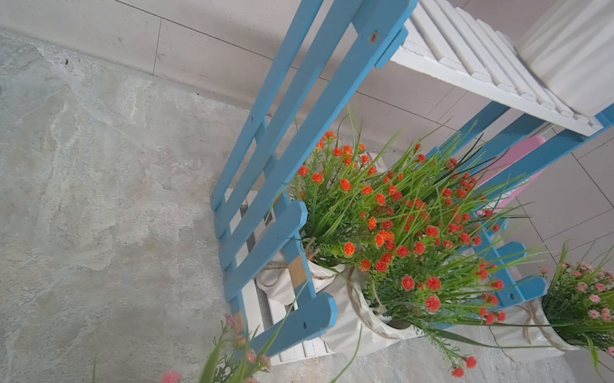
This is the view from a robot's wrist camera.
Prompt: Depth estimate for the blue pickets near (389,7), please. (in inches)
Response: about 6.8 inches

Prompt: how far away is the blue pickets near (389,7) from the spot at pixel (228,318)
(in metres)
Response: about 0.289 metres

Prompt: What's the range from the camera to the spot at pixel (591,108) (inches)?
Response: about 11.7 inches

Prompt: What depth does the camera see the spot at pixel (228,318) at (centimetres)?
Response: about 31.8 centimetres

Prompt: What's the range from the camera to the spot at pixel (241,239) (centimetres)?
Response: about 30.7 centimetres

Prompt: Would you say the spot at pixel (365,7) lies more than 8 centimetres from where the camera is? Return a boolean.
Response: true

